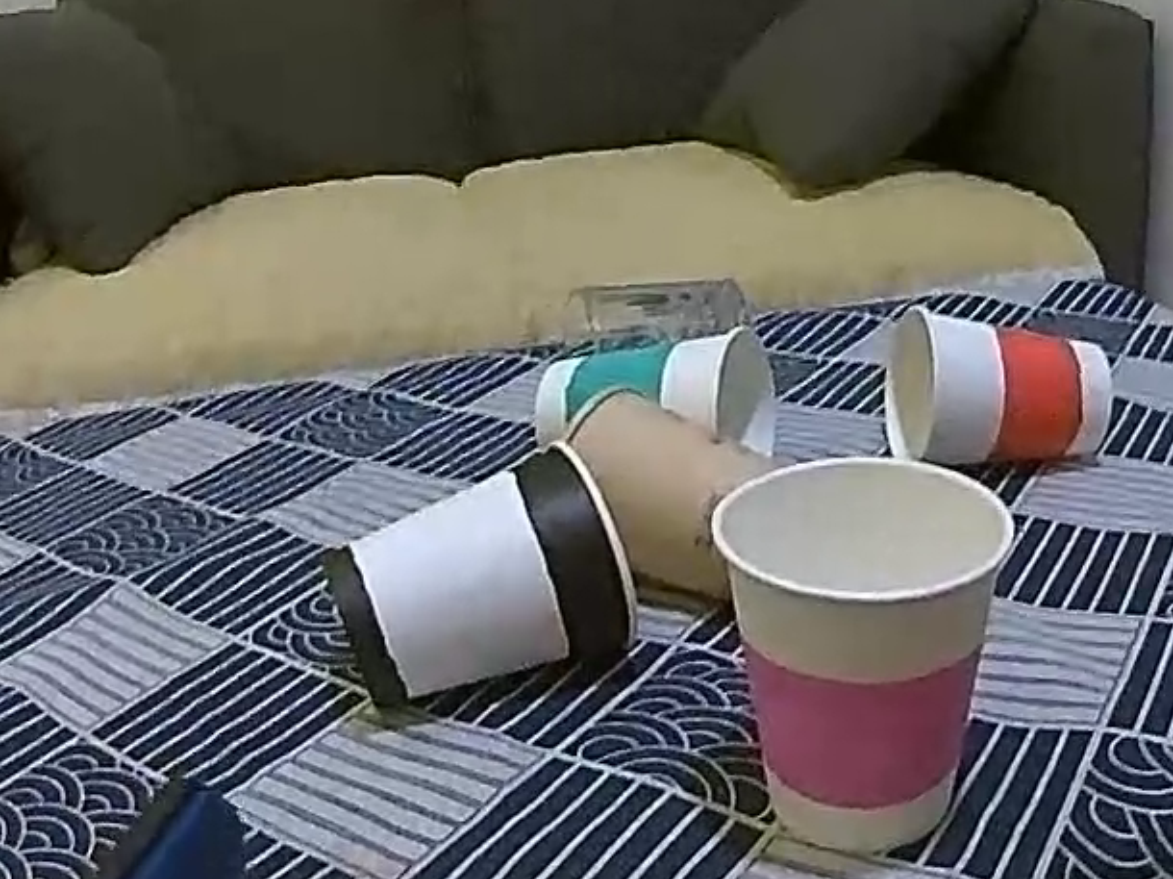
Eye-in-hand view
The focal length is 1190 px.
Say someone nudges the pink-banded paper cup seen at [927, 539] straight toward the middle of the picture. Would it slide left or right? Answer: Left
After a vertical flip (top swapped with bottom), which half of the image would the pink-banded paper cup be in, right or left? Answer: Right
